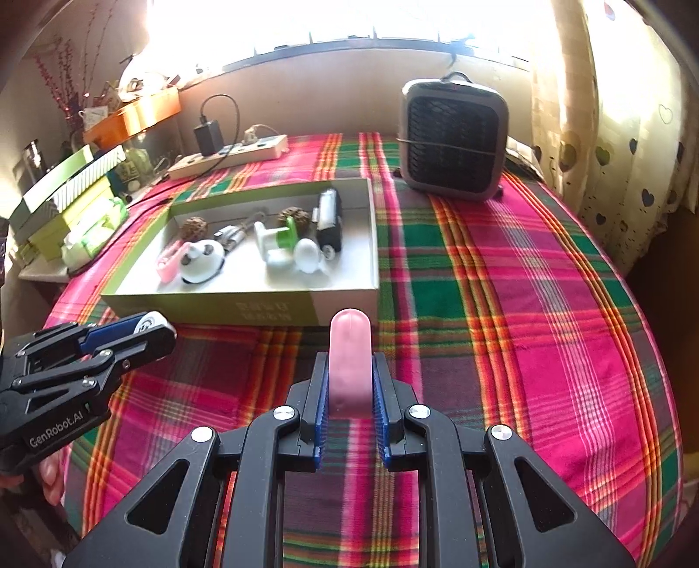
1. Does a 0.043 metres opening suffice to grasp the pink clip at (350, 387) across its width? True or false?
true
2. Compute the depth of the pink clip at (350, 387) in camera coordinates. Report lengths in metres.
approximately 0.103 metres
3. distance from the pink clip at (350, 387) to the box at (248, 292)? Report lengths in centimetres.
approximately 8.5 centimetres
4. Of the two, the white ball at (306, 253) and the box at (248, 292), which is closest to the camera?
the box
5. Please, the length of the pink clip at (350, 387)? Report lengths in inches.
approximately 1.9 inches
